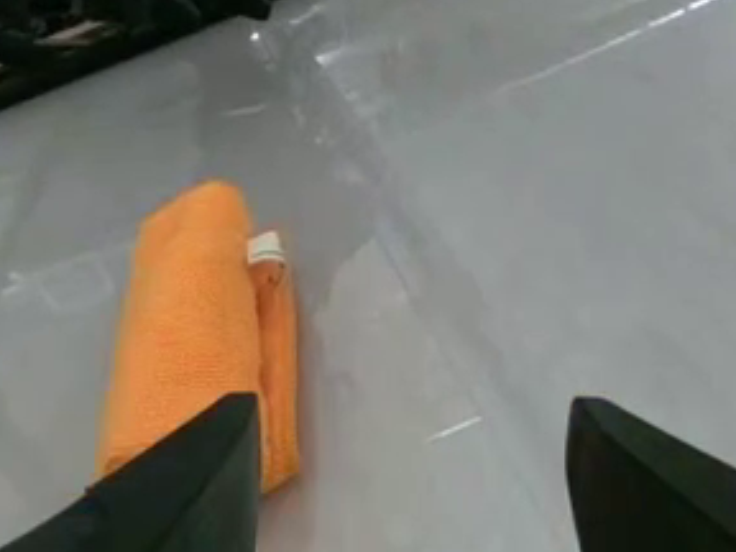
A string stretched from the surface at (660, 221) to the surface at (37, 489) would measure 26.7 cm.
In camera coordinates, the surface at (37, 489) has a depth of 31.5 cm.
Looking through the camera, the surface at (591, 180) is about 37.1 cm away.
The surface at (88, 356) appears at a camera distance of 37.7 cm.
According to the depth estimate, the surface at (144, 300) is 30.9 cm from the camera.
